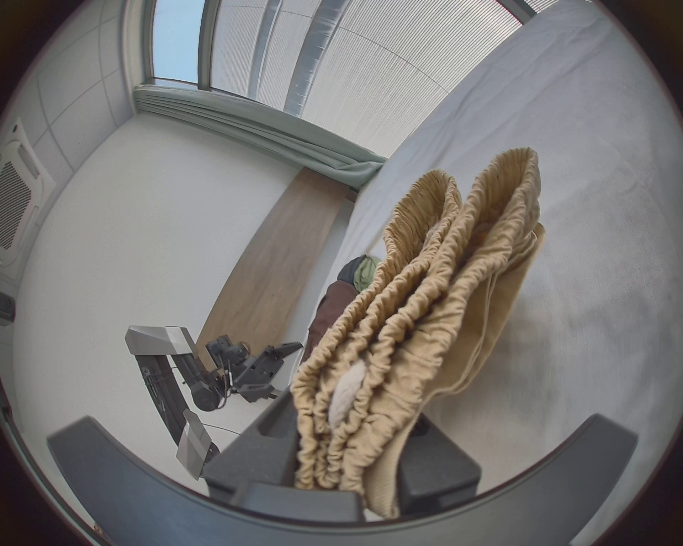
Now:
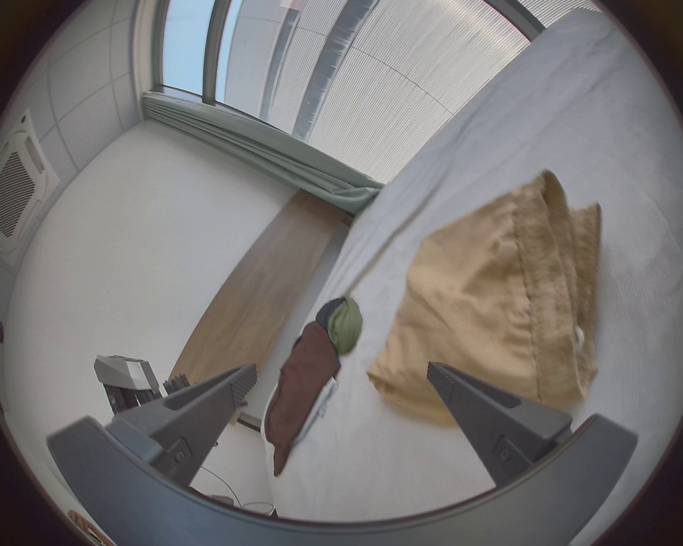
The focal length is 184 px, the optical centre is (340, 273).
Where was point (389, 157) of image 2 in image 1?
[391, 131]
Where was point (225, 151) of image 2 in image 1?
[225, 136]
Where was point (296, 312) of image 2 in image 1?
[311, 283]
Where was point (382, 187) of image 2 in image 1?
[385, 160]
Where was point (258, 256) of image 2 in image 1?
[270, 232]
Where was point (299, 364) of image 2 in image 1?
[329, 318]
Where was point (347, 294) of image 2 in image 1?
[367, 253]
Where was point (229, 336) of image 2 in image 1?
[248, 310]
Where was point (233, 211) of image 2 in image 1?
[240, 191]
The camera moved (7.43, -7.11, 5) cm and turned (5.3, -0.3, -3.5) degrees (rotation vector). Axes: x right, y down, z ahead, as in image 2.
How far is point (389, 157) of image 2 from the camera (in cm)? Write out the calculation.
Match in image 1: (391, 131)
Lens distortion: too large to triangulate
Depth by eye ≈ 97.0 cm
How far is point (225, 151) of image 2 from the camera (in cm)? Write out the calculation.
Match in image 1: (225, 136)
Lens distortion: too large to triangulate
Depth by eye ≈ 119.3 cm
